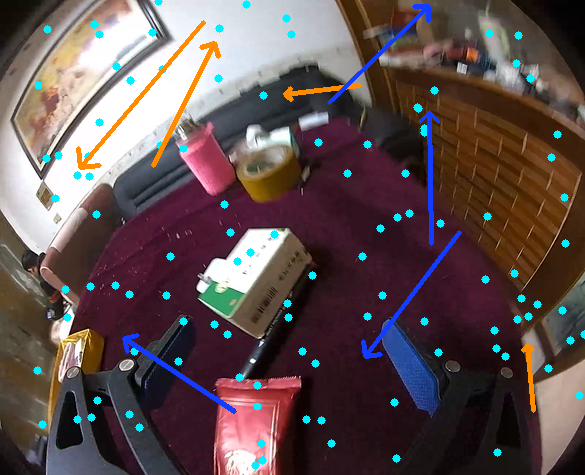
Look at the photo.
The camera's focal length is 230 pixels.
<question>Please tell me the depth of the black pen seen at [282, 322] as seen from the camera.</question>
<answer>The black pen seen at [282, 322] sits 8.1 inches from the camera.</answer>
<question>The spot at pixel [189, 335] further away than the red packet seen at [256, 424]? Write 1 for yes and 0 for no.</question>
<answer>0</answer>
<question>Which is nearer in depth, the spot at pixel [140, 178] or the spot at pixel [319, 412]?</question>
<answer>Out of the spot at pixel [140, 178] and the spot at pixel [319, 412], closest to the camera is the spot at pixel [319, 412].</answer>
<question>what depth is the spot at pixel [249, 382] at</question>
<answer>The depth of the spot at pixel [249, 382] is 6.8 inches.</answer>
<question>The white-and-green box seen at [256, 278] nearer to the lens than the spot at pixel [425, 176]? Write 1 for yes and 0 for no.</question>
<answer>1</answer>
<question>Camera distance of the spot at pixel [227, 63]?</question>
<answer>Measured from the camera, the spot at pixel [227, 63] is 41.5 inches away.</answer>
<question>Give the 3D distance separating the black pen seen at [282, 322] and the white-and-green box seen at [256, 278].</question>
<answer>Between the black pen seen at [282, 322] and the white-and-green box seen at [256, 278], the distance is 2.0 inches.</answer>
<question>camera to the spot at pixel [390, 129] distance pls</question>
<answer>From the viewpoint of this photo, the spot at pixel [390, 129] is 33.0 inches away.</answer>
